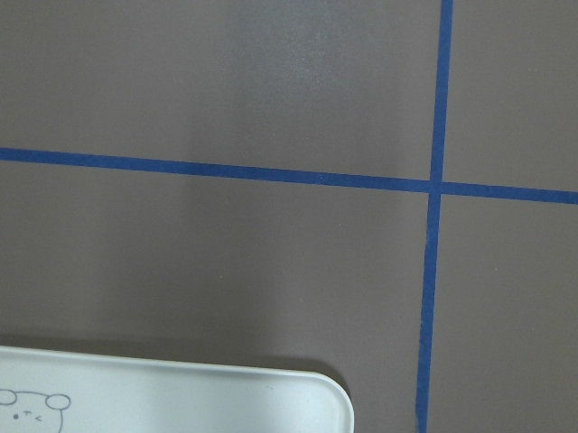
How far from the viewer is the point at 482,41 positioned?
34.1 centimetres

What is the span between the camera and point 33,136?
33.3cm

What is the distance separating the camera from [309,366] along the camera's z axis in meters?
0.331

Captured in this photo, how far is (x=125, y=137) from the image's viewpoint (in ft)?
1.095

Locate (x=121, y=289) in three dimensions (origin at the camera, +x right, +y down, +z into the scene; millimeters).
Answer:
(-133, 59, 330)

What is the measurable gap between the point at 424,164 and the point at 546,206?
10.6 cm

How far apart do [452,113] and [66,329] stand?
1.160 ft

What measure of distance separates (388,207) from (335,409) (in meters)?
0.165

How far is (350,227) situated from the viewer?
334 mm

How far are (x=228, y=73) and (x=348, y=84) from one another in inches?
3.81

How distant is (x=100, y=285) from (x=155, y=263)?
47 millimetres

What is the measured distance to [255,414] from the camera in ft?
1.068

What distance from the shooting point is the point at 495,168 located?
0.338 meters

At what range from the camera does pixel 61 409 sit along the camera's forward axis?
1.060ft

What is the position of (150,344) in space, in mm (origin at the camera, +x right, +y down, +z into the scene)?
(-110, 102, 329)

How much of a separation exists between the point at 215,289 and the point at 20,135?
0.653ft

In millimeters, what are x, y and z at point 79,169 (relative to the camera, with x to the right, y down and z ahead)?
(-167, -37, 332)

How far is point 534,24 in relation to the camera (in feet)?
1.122
